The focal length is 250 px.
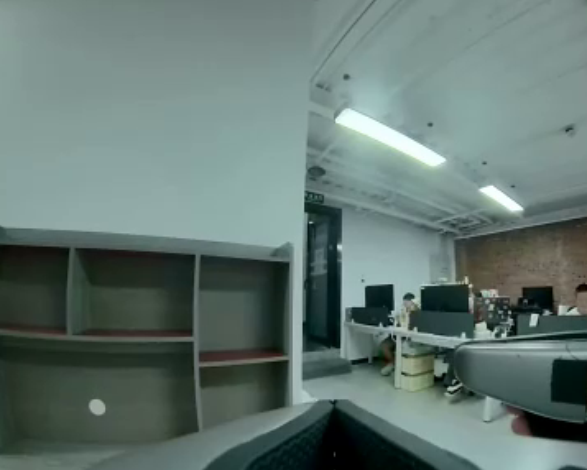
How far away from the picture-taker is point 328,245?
408.3 centimetres

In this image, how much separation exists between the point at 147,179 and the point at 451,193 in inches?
159.25

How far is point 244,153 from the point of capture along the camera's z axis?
839mm

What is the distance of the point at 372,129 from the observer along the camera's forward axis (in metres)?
1.788

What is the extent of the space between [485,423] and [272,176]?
2.579 m

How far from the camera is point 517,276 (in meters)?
3.528

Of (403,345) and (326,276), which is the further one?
(326,276)

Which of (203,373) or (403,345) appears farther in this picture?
(403,345)

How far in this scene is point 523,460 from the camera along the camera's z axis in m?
0.810

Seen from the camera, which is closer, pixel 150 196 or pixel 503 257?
pixel 150 196

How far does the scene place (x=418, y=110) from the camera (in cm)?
209.5

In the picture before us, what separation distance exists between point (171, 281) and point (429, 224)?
15.492ft

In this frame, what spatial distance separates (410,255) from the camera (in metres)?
4.402

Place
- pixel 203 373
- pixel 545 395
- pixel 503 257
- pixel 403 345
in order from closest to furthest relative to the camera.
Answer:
pixel 545 395
pixel 203 373
pixel 403 345
pixel 503 257

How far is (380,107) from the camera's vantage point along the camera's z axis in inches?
84.01

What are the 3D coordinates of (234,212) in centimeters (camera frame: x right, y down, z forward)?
(-18.5, -7.1, 78.6)

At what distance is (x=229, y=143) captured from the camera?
0.825 meters

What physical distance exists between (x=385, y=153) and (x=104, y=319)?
2947 millimetres

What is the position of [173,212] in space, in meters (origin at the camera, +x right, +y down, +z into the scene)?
(-0.350, -0.072, 0.712)

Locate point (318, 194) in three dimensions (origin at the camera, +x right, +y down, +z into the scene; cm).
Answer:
(31.1, -52.4, 322.2)

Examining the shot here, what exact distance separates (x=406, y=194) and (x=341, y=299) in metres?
1.861

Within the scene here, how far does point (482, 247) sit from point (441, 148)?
2.971 m

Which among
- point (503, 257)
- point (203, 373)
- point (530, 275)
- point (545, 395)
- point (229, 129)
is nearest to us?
point (545, 395)
